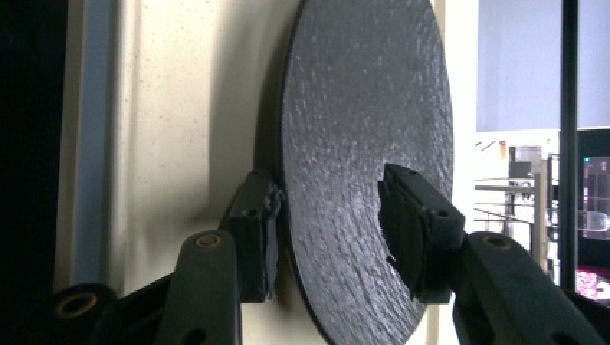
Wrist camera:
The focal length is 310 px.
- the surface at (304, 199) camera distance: 11 centimeters
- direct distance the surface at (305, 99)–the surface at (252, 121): 2 centimeters
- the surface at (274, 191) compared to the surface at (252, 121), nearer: the surface at (274, 191)
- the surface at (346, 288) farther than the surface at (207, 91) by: 4 centimeters
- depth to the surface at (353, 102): 15 centimeters
